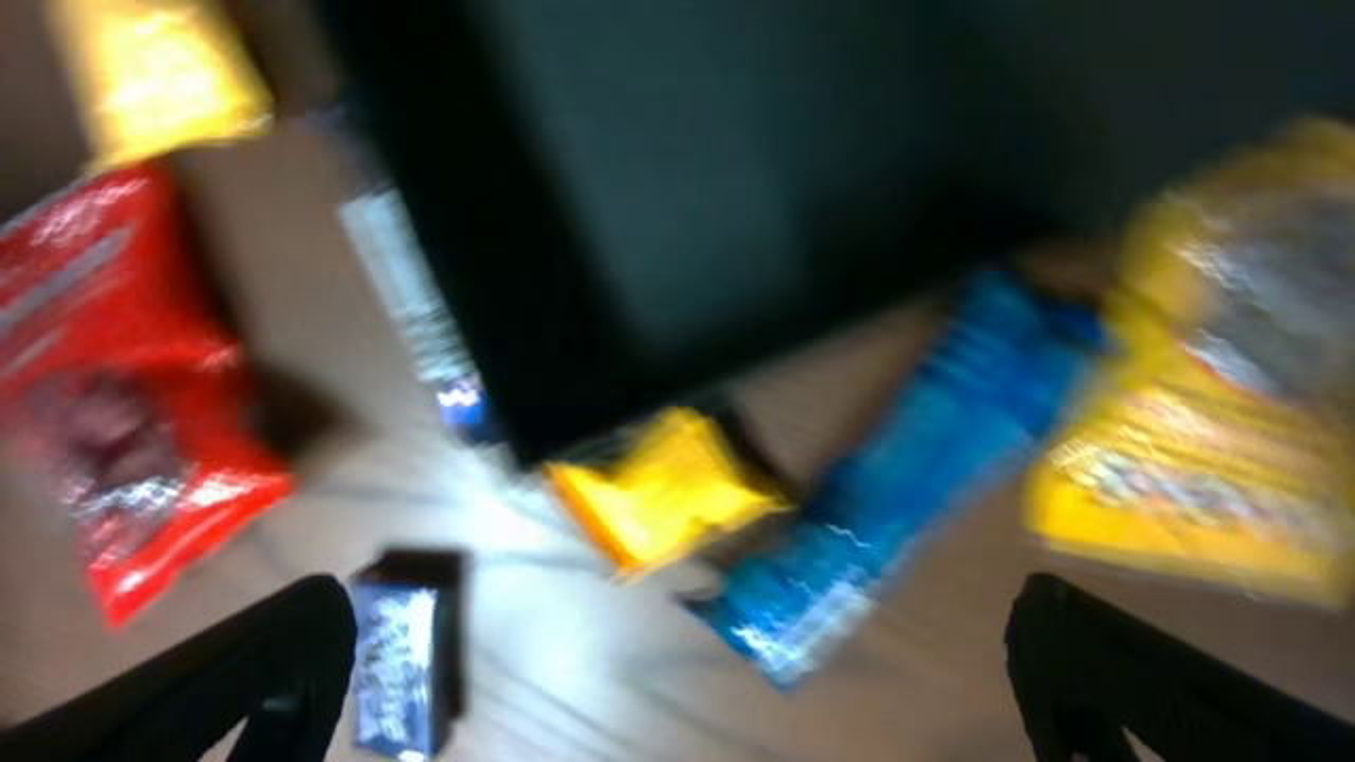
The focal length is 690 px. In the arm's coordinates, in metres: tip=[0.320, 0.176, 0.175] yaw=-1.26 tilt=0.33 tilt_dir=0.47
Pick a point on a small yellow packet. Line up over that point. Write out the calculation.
Small yellow packet: pixel (674, 498)
Where the gripper would land: (696, 427)
Error right in the picture ≈ -0.008 m
Error up in the picture ≈ -0.027 m
Picture right, in the arm's axes = (cos(yaw), sin(yaw)) = (cos(-1.26), sin(-1.26)) = (0.306, -0.952)
Picture up, in the arm's axes = (-sin(yaw), cos(yaw)) = (0.952, 0.306)
Move = error right × picture right + error up × picture up = -0.008 × (0.306, -0.952) + (-0.027) × (0.952, 0.306) = (-0.028, -0.001) m
Target = tip + move = (0.320, 0.176) + (-0.028, -0.001) = (0.292, 0.175) m
Length of the move = √((-0.028)² + (-0.001)²) = 0.028 m
Lined up already (within 0.02 m)? 0.028 ≥ 0.02, so no
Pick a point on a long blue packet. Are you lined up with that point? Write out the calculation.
Long blue packet: pixel (977, 409)
Where the gripper would land: (696, 427)
Error right in the picture ≈ 0.097 m
Error up in the picture ≈ 0.010 m
Picture right, in the arm's axes = (cos(yaw), sin(yaw)) = (cos(-1.26), sin(-1.26)) = (0.306, -0.952)
Picture up, in the arm's axes = (-sin(yaw), cos(yaw)) = (0.952, 0.306)
Move = error right × picture right + error up × picture up = 0.097 × (0.306, -0.952) + 0.010 × (0.952, 0.306) = (0.039, -0.089) m
Target = tip + move = (0.320, 0.176) + (0.039, -0.089) = (0.359, 0.087) m
Length of the move = √(0.039² + (-0.089)²) = 0.097 m
Lined up (within 0.02 m)? 0.097 ≥ 0.02, so no
